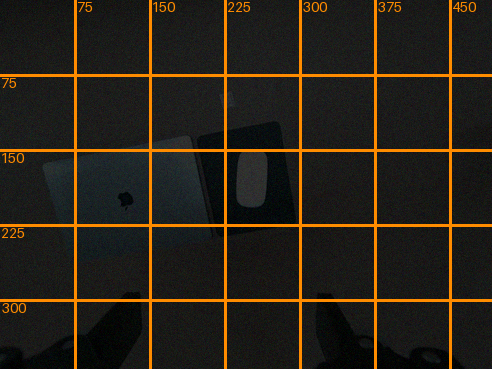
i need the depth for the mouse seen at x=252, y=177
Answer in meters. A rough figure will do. approx. 0.58m
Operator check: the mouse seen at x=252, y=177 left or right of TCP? right
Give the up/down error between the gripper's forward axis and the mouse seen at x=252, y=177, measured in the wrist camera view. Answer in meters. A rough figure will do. up by 0.05m
